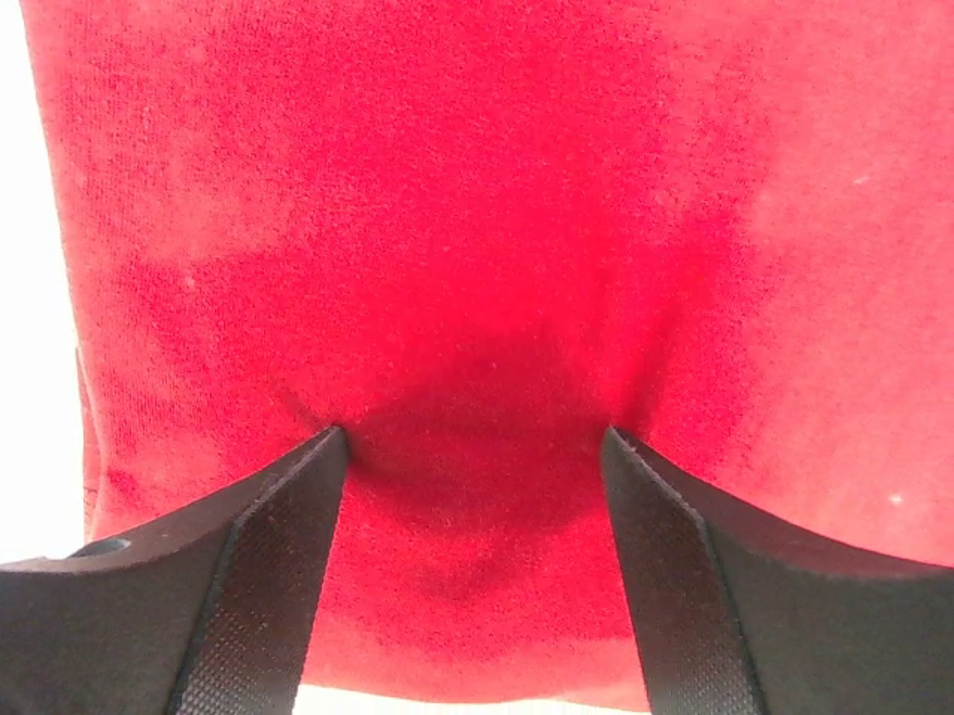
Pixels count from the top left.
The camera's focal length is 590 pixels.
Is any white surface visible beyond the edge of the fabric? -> Yes, there is.
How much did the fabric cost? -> I can't tell its price from the photo.
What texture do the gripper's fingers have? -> They have a fine, bumpy grid-like texture.
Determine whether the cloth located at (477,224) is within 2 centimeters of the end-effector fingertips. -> No.
